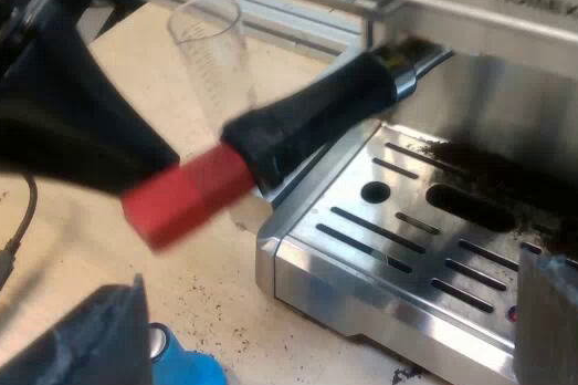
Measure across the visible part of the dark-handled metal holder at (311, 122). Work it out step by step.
True size ≈ 2.7 cm
Edges: (267, 105), (305, 160)
Size in the image = √((305 − 267)² + (160 − 105)²) = 67 px
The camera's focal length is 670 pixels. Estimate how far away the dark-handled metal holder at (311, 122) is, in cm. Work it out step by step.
Distance = focal length × true size / size in the image = 670 × 2.7 / 67 = 27.0 cm
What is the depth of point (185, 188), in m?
0.25
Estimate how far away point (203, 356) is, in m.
0.41
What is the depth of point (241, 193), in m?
0.26
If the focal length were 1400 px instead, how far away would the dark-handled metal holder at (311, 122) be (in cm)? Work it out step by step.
Distance = focal length × true size / size in the image = 1400 × 2.7 / 67 = 56.4 cm
